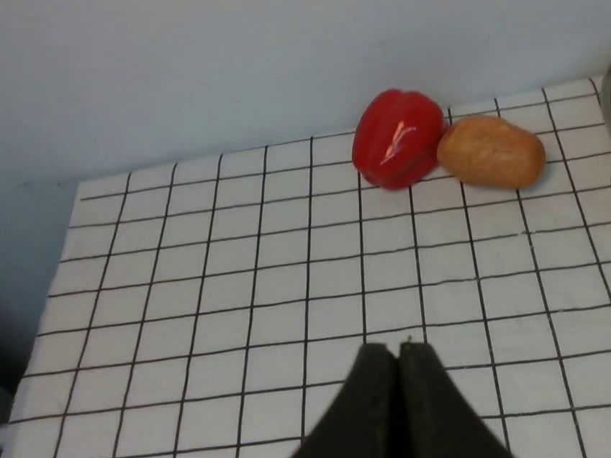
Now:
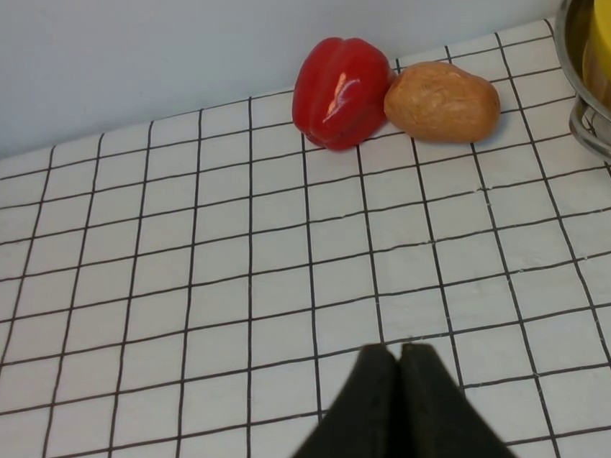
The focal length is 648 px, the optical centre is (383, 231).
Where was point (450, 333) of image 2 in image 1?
[493, 364]
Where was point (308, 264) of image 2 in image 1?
[361, 293]
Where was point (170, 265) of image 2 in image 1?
[234, 287]
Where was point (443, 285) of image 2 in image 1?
[487, 320]
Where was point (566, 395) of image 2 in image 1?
[601, 429]
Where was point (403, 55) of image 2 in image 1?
[454, 105]
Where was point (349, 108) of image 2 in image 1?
[405, 153]
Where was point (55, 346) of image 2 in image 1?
[127, 355]
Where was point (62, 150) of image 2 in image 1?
[138, 176]
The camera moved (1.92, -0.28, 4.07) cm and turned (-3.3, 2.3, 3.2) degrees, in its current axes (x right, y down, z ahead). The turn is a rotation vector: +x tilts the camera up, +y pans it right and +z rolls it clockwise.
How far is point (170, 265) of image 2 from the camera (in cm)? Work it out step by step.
In image 1: (234, 287)
Lens distortion: small
Without the rotation = (234, 287) rotated by (3.3, -2.3, -3.2) degrees = (209, 259)
Disparity in x = 209 − 170 = 39 px
Pixels from centre = 209 − 383 = -174 px
Depth = (focal length × move right − pixels from centre × move ahead) ÷ disparity = (648 × 1.92 − (-174) × 4.07) ÷ 39 = (1244.16 − (-708.18)) ÷ 39 = 1952.34 ÷ 39 = 50.1 cm
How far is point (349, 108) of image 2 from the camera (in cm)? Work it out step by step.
In image 1: (405, 153)
Lens distortion: small
Without the rotation = (405, 153) rotated by (3.3, -2.3, -3.2) degrees = (374, 114)
Disparity in x = 374 − 349 = 25 px
Pixels from centre = 374 − 383 = -9 px
Depth = (focal length × move right − pixels from centre × move ahead) ÷ disparity = (648 × 1.92 − (-9) × 4.07) ÷ 25 = (1244.16 − (-36.63)) ÷ 25 = 1280.79 ÷ 25 = 51.2 cm
